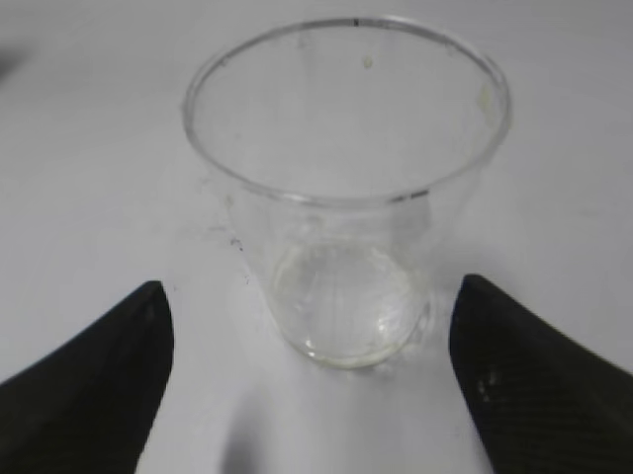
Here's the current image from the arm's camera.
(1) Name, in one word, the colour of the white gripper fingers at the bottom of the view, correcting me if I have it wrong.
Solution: Black
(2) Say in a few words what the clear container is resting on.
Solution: A pale, plain surface
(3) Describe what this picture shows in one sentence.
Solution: An empty, clear plastic cup stands upright on a pale surface, with two dark gripper fingers at the lower left and lower right.
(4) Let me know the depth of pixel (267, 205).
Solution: 9.6 cm.
